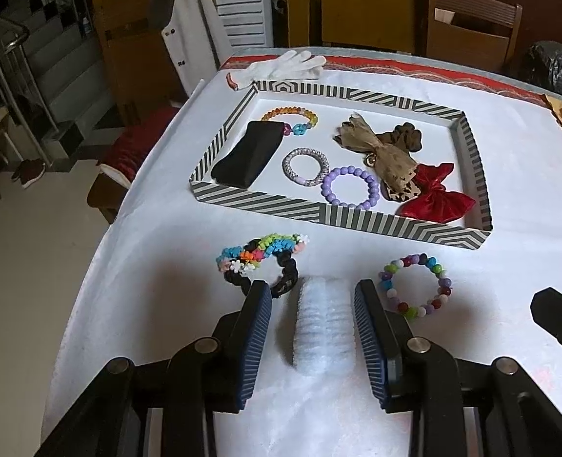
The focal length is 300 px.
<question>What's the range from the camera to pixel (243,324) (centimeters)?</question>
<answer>9</answer>
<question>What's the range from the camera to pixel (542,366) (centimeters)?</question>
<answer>19</answer>
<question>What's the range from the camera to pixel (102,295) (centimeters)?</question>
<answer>29</answer>
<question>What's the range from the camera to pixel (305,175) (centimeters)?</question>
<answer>36</answer>
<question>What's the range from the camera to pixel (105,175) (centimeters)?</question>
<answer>91</answer>
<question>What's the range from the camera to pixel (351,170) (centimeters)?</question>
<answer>35</answer>
